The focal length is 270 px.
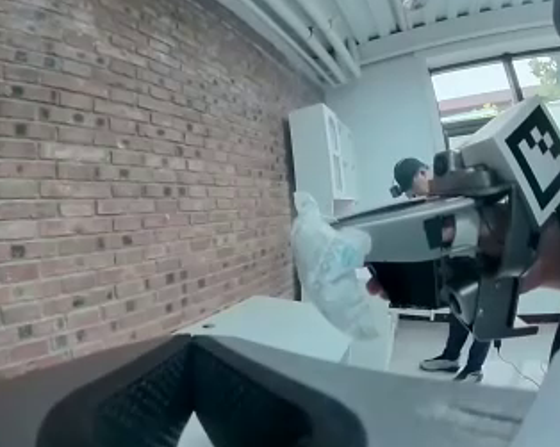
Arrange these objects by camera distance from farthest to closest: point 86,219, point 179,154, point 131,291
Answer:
1. point 179,154
2. point 131,291
3. point 86,219

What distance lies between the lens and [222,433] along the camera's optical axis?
0.090 metres

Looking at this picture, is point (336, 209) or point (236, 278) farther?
point (336, 209)

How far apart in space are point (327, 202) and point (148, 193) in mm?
1240

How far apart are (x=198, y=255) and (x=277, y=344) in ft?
1.592

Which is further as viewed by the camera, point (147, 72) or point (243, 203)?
point (243, 203)

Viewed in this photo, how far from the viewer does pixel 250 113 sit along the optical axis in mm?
1556

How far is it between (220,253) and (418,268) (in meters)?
1.130

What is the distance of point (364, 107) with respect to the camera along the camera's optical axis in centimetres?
290.6

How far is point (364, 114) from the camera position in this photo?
291.4cm

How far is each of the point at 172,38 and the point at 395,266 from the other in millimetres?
1279

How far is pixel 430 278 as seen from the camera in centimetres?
19.7

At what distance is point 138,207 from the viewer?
841mm

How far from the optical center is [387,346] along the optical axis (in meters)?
1.769

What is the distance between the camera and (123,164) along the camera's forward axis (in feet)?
2.573

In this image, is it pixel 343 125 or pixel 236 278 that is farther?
pixel 343 125

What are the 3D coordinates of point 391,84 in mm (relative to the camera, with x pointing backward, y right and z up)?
(-2783, 1280, 1446)

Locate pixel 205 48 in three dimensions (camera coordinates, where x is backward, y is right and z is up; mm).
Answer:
(-1196, -333, 915)

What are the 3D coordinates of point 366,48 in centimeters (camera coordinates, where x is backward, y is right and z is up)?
(-272.6, 106.3, 186.3)

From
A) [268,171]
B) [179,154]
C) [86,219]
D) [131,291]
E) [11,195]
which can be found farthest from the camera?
[268,171]

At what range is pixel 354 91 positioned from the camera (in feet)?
9.604

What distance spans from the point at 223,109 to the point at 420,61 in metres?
2.526

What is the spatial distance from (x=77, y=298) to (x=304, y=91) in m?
2.508
